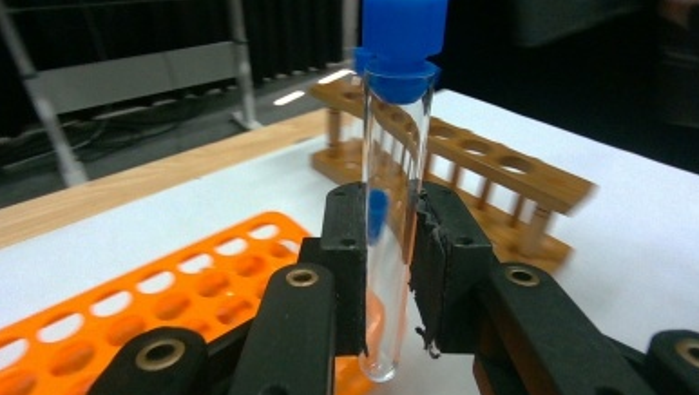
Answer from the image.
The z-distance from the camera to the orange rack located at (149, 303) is 19.8cm.
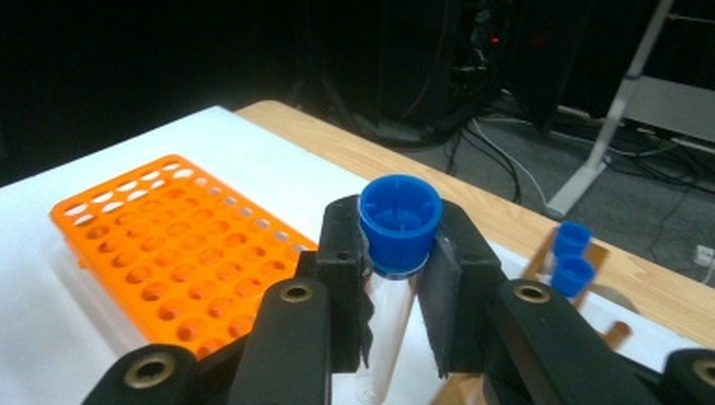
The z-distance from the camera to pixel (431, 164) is 165.9cm.
